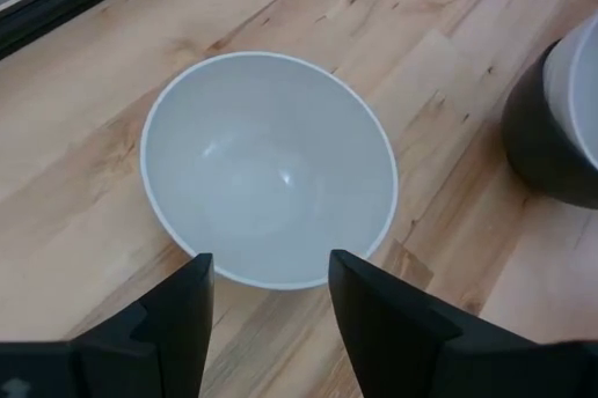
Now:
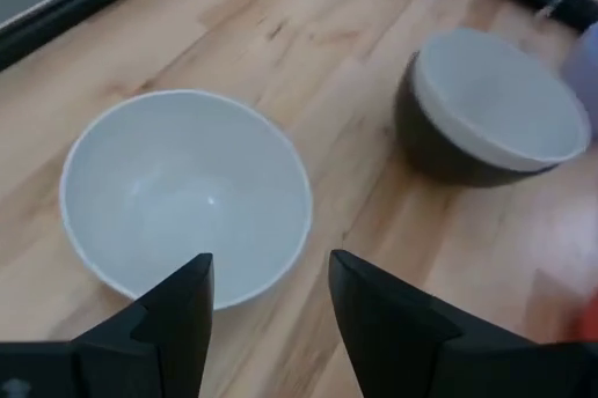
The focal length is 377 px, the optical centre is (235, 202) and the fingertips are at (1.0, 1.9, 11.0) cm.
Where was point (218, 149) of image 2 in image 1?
[297, 120]
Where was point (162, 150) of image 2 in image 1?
[238, 115]
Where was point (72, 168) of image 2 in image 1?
[153, 125]
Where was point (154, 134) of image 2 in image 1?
[232, 97]
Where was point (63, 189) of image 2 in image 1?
[144, 145]
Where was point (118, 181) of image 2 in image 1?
[194, 142]
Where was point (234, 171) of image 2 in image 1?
[311, 146]
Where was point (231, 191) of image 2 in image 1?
[305, 166]
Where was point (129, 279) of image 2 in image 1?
[196, 244]
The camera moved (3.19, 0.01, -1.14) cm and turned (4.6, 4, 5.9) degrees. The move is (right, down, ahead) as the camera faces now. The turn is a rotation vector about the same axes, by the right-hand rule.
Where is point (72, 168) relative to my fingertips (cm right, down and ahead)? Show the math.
Same point in image 1: (153, 125)
Lens distortion: small
Without the rotation = (153, 125) rotated by (-4.6, -4, -5.9) degrees = (120, 165)
Shift in x = 120 - 72 = 48 px
Pixels from centre = 120 - 235 = -115 px
Depth = (focal length * move right - pixels from centre * move ahead) / shift = (377 * 3.19 - (-115) * (-1.14)) / 48 = (1202.63 - 131.1) / 48 = 1071.53 / 48 = 22.3 cm
Right of the camera = (x - centre x) * depth / focal length = (72 - 235) * 22.3 / 377 = -9.6 cm
Down from the camera = (y - centre y) * depth / focal length = (168 - 202) * 22.3 / 377 = -2.0 cm
Offset = (right, down, depth) - fingertips = (-9.6, -2.0, 22.3) - (1.0, 1.9, 11.0) = (-10.6, -3.9, 11.3) cm
Is that point where the fingertips would close? no
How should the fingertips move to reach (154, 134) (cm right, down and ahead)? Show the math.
Same point in image 1: (232, 97)
Lens distortion: small
Without the rotation = (232, 97) rotated by (-4.6, -4, -5.9) degrees = (197, 131)
Shift in x = 197 - 154 = 43 px
Pixels from centre = 197 - 235 = -38 px
Depth = (focal length * move right - pixels from centre * move ahead) / shift = (377 * 3.19 - (-38) * (-1.14)) / 43 = (1202.63 - 43.32) / 43 = 1159.31 / 43 = 27.0 cm
Right of the camera = (x - centre x) * depth / focal length = (154 - 235) * 27.0 / 377 = -5.8 cm
Down from the camera = (y - centre y) * depth / focal length = (134 - 202) * 27.0 / 377 = -4.9 cm
Offset = (right, down, depth) - fingertips = (-5.8, -4.9, 27.0) - (1.0, 1.9, 11.0) = (-6.8, -6.8, 16.0) cm
Is that point where the fingertips would close? no
